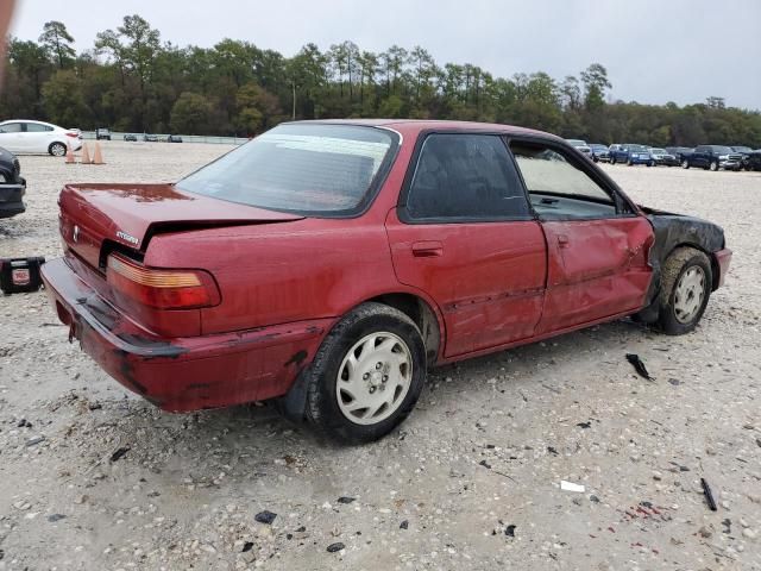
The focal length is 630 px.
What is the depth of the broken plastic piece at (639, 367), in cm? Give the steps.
Opposite edges: (629, 353), (649, 381)
True size ≈ 22.5 cm
Size in the image = √((649 - 629)² + (381 - 353)²) = 34 px
Distance from the camera = focal length × true size / size in the image = 630 × 22.5 / 34 = 416.9 cm
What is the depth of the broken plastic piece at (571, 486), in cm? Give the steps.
Opposite edges: (560, 484), (585, 490)
True size ≈ 11.3 cm
Size in the image = √((585 - 560)² + (490 - 484)²) = 26 px
Distance from the camera = focal length × true size / size in the image = 630 × 11.3 / 26 = 273.8 cm
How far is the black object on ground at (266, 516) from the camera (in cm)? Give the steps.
Opposite edges: (254, 517), (276, 517)
True size ≈ 8.6 cm
Size in the image = 276 - 254 = 22 px
Distance from the camera = focal length × true size / size in the image = 630 × 8.6 / 22 = 246.3 cm
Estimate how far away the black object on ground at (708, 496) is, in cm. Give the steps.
Opposite edges: (702, 477), (714, 511)
True size ≈ 15.8 cm
Size in the image = √((714 - 702)² + (511 - 477)²) = 36 px
Distance from the camera = focal length × true size / size in the image = 630 × 15.8 / 36 = 276.5 cm
